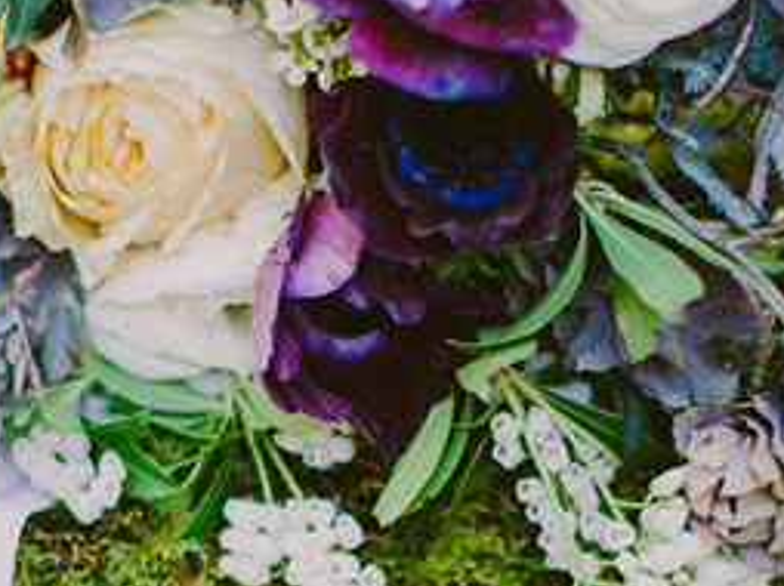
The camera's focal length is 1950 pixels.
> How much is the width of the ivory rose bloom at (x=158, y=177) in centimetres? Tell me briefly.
Maybe 6.7 cm.
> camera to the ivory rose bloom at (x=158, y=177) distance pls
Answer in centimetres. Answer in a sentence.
It's 43.2 cm away.
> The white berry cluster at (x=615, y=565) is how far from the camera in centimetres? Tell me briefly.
45.6 cm, roughly.
